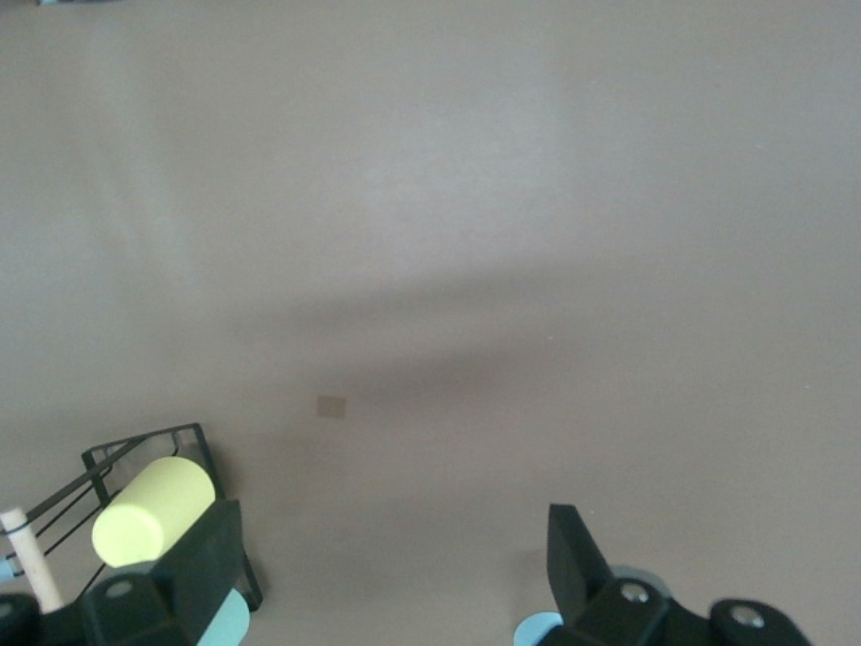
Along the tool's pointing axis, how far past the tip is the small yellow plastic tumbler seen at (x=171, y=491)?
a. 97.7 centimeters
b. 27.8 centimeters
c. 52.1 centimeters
b

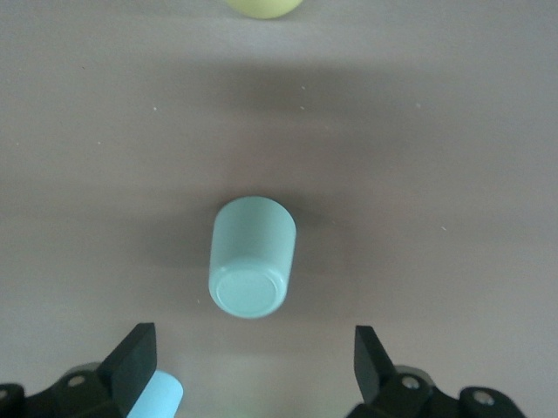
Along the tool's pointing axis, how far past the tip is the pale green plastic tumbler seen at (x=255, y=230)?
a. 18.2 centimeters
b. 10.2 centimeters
b

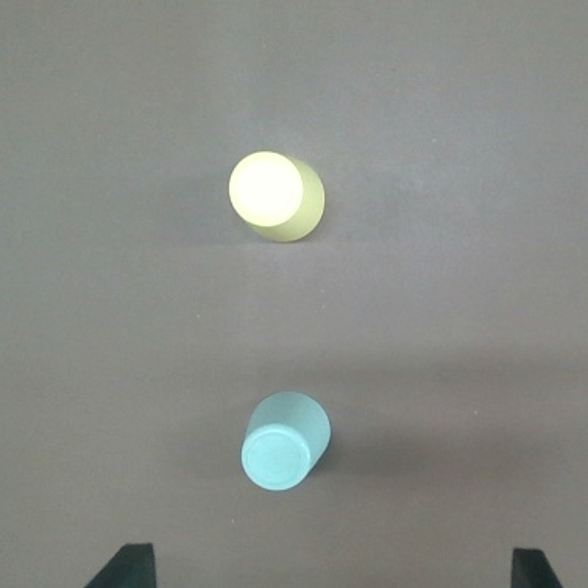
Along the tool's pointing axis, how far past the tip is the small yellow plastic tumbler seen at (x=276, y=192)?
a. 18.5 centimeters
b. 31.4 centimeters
b

